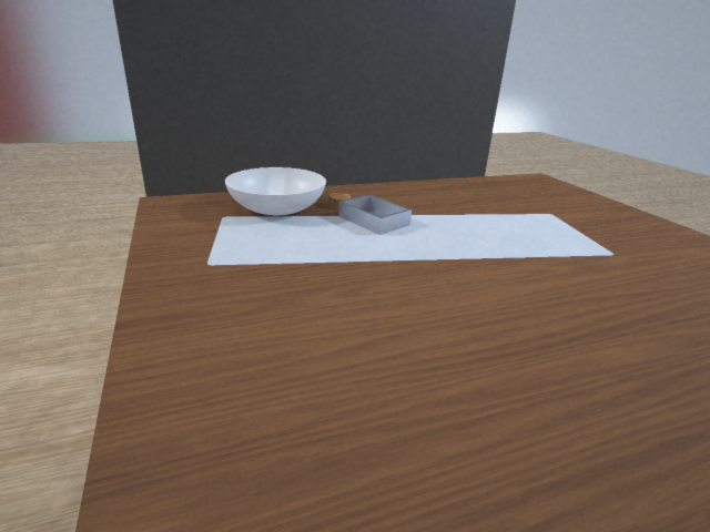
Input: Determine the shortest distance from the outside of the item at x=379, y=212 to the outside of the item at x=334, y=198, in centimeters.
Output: 2.7
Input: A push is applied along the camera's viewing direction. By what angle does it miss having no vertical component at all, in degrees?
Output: 27
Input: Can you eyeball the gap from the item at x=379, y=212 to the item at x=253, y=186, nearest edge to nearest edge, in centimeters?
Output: 3.9
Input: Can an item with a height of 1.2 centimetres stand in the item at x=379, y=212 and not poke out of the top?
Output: yes
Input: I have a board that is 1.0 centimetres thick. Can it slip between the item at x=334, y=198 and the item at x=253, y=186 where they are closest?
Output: yes
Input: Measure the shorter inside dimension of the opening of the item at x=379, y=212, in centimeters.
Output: 7.1
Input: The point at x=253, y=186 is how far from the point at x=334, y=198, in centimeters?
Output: 17.8
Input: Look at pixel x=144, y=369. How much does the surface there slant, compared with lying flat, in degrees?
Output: 0
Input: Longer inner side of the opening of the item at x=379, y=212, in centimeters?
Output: 10.3
